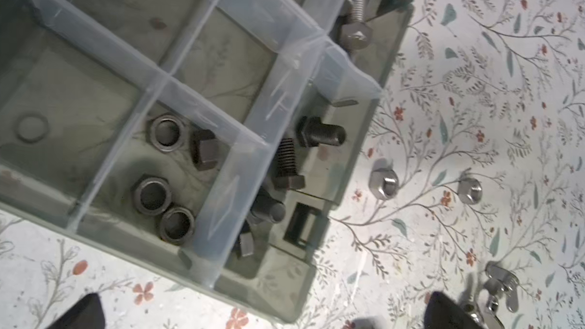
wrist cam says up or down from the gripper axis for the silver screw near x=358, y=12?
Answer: up
